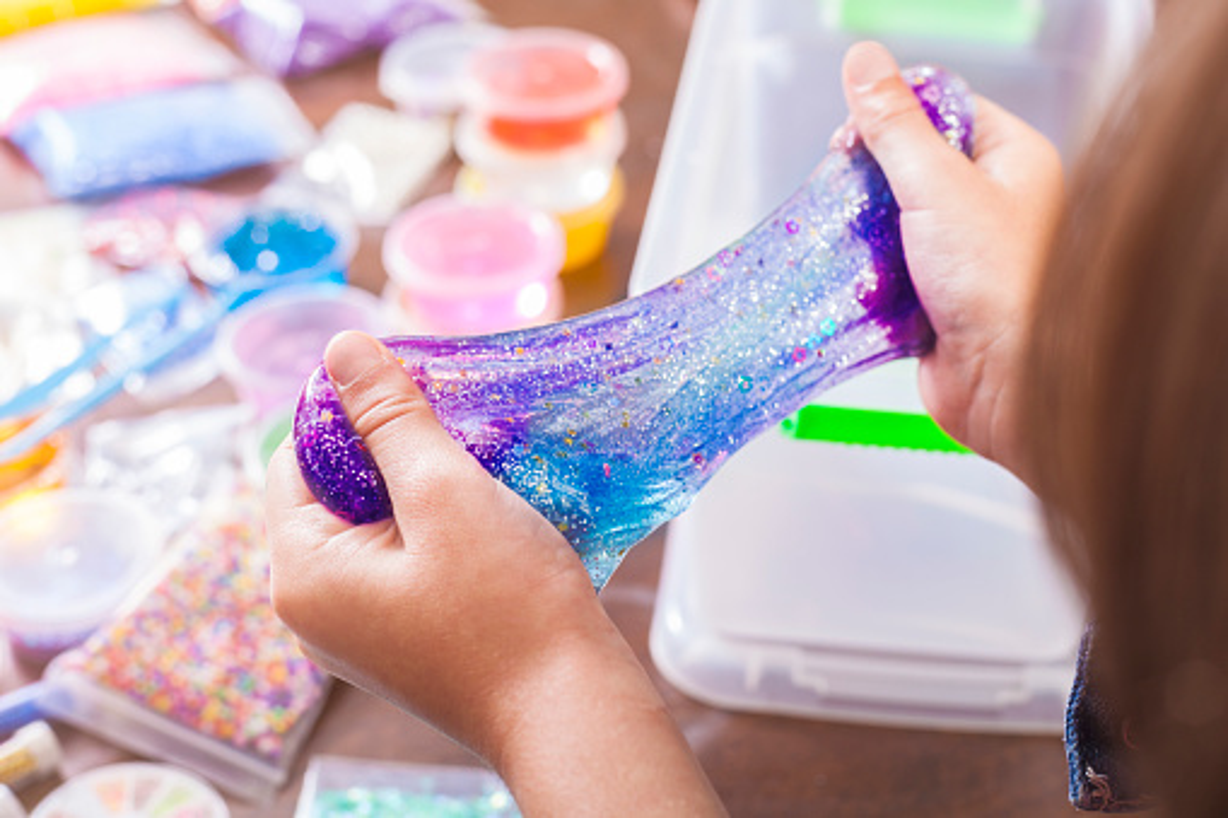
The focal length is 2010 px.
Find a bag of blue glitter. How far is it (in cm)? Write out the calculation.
Location: (162, 136)
Opposite edges: (25, 153), (305, 119)
Apparent span = sqrt((305 - 25)^2 + (153 - 119)^2) = 282 px
True span ≈ 10.5 cm
Distance = focal length * true span / apparent span = 2010 * 10.5 / 282 = 74.8 cm
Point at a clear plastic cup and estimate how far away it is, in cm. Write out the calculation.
Location: (476, 266)
Opposite edges: (384, 261), (560, 269)
Apparent span = sqrt((560 - 384)^2 + (269 - 261)^2) = 176 px
True span ≈ 5.9 cm
Distance = focal length * true span / apparent span = 2010 * 5.9 / 176 = 67.4 cm
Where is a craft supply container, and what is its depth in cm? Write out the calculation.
Location: (551, 182)
Opposite edges: (457, 150), (621, 203)
Apparent span = sqrt((621 - 457)^2 + (203 - 150)^2) = 172 px
True span ≈ 6.1 cm
Distance = focal length * true span / apparent span = 2010 * 6.1 / 172 = 71.3 cm
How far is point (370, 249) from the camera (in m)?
0.721
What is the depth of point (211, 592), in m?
0.591
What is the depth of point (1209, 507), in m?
0.378
